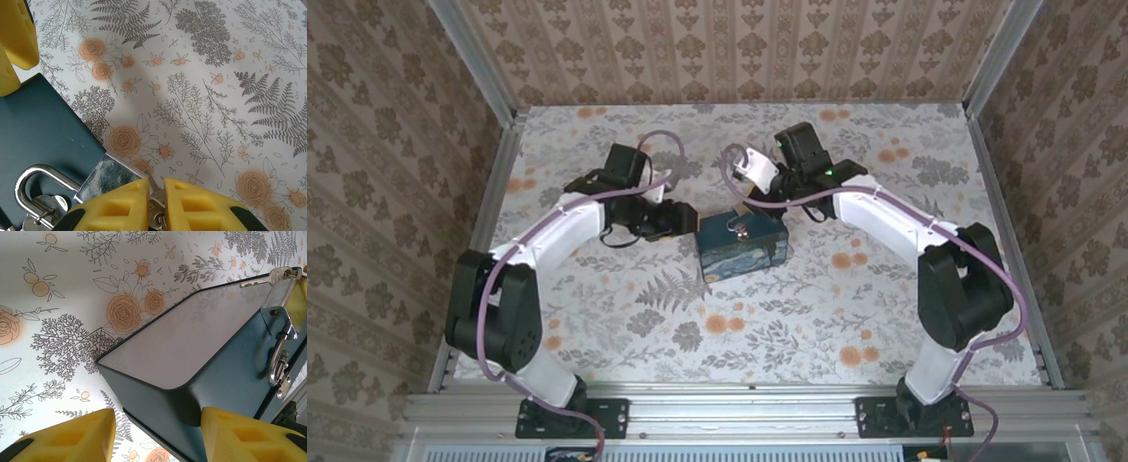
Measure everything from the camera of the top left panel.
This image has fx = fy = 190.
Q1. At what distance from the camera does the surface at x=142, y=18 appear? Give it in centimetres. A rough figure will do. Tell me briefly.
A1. In camera coordinates, the surface at x=142, y=18 has a depth of 30 centimetres.

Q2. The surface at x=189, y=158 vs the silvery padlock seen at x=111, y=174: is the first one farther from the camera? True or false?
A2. true

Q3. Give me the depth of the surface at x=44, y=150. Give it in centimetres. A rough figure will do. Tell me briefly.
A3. From the lens, the surface at x=44, y=150 is about 11 centimetres away.

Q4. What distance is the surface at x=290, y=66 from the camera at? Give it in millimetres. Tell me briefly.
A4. The surface at x=290, y=66 sits 294 millimetres from the camera.

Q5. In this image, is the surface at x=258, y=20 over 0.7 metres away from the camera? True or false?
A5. false

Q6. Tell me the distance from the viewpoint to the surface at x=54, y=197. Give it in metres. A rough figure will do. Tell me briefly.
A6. The z-distance from the camera to the surface at x=54, y=197 is 0.10 metres.

